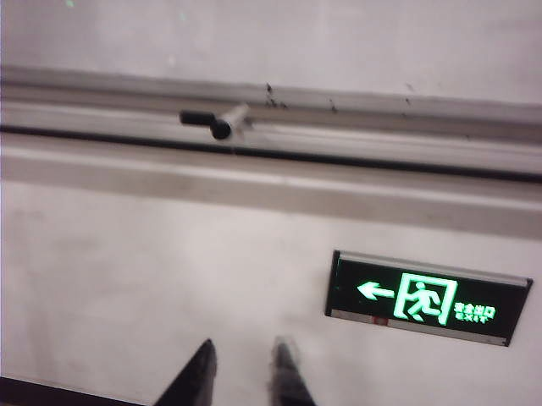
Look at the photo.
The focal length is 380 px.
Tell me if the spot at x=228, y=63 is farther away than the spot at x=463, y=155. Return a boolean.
true
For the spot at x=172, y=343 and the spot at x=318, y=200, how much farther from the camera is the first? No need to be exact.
124 mm
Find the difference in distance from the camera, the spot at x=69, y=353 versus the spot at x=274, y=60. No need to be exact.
214 mm
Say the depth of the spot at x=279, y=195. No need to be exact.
418 mm
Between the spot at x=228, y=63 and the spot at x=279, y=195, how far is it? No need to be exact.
145 mm
